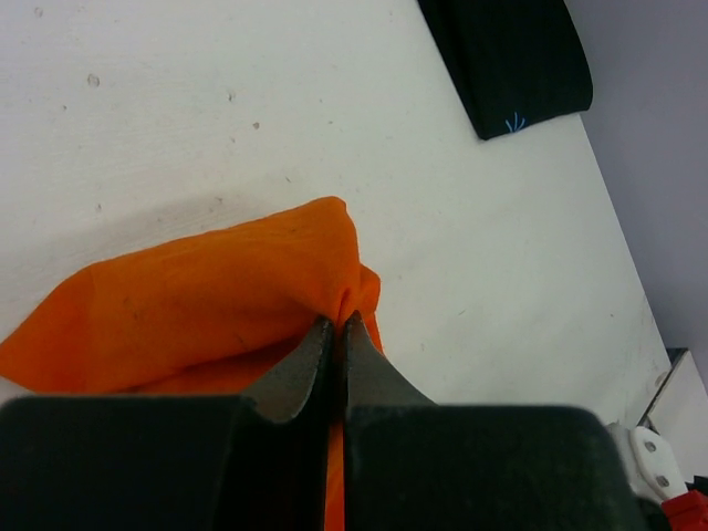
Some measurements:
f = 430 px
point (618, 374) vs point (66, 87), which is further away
point (618, 374)
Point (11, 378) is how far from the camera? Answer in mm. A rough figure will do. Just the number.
215
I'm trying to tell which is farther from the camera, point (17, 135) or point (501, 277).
point (501, 277)
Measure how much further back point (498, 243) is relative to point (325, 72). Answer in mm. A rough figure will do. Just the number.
98
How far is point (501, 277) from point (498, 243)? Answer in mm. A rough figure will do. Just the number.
37
